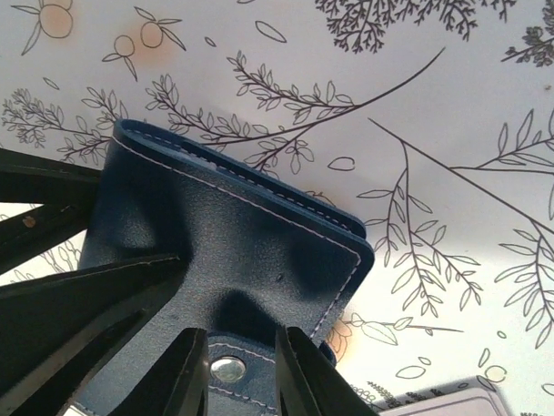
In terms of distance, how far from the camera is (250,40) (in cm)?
10.1

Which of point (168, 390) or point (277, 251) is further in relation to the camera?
point (277, 251)

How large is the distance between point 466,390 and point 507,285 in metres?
0.04

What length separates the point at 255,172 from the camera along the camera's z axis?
0.11 meters

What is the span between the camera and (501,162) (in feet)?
0.34

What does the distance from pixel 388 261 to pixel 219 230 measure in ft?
0.16

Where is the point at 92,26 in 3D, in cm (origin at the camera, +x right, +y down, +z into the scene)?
(-5.2, -5.1, 10.5)

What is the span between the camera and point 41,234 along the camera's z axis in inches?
4.21

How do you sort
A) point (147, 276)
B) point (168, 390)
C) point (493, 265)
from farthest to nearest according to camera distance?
point (493, 265) → point (147, 276) → point (168, 390)

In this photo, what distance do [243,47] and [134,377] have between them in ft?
0.35

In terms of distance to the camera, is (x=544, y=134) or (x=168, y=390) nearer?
(x=168, y=390)

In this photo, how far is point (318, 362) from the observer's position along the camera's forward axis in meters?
0.07

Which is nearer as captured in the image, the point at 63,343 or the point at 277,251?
the point at 63,343

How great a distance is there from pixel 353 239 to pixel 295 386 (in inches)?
1.60

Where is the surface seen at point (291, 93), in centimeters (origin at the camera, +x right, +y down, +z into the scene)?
(0.4, -3.0, 10.4)

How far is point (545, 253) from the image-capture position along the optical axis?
0.355 ft

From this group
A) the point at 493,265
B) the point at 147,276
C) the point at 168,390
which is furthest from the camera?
the point at 493,265

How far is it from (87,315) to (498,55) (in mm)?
105

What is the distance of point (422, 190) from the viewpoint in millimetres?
107

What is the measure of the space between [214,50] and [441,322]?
3.98 inches

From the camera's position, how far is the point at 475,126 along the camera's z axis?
10.0 centimetres

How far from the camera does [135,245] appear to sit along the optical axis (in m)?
0.11

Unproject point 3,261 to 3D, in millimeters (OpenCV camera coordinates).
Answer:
(-76, 15, 101)
